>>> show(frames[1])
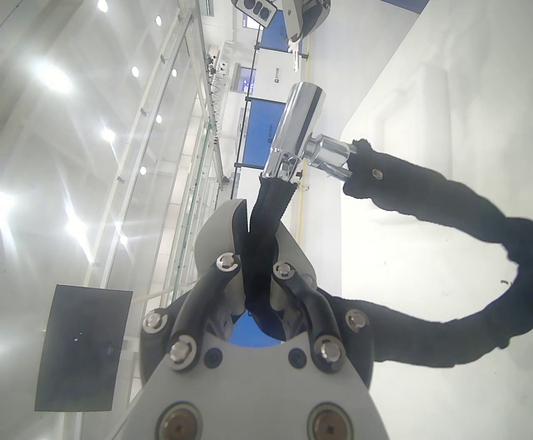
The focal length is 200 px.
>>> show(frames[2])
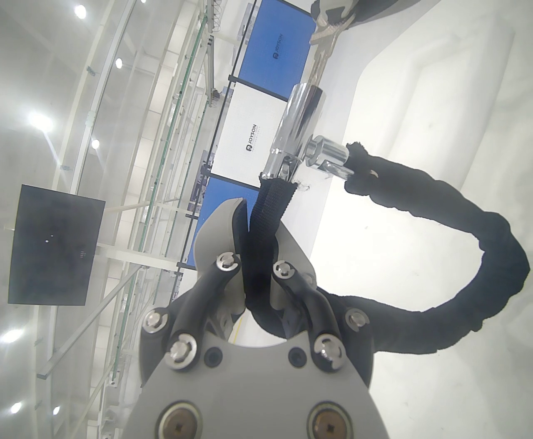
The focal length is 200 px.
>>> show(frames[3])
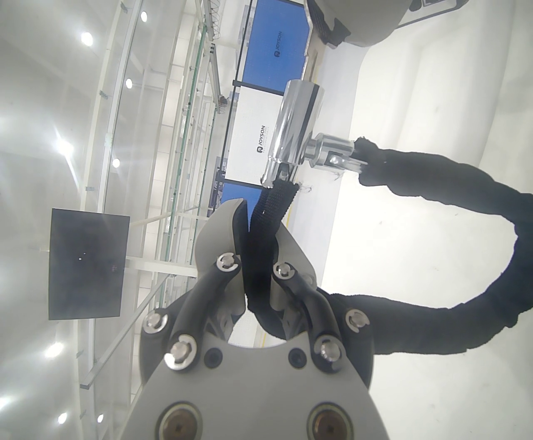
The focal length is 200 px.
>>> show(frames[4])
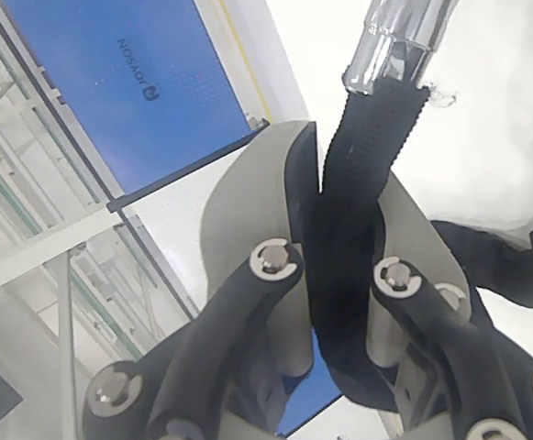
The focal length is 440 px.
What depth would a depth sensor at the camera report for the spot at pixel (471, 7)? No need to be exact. 15 centimeters
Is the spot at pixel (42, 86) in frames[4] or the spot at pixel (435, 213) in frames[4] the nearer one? the spot at pixel (435, 213) in frames[4]
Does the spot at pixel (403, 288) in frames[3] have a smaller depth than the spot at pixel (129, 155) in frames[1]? yep
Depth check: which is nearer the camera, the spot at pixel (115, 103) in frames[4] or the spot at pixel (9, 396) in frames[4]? the spot at pixel (115, 103) in frames[4]
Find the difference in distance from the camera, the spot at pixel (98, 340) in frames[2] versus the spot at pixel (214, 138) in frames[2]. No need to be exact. 183 centimeters
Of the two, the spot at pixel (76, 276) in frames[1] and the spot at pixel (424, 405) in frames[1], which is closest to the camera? the spot at pixel (424, 405) in frames[1]
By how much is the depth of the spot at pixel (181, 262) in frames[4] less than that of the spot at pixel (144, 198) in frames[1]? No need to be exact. 153 centimeters
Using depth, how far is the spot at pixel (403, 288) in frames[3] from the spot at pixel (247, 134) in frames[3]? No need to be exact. 295 centimeters
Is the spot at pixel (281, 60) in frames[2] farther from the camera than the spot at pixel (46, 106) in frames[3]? nope
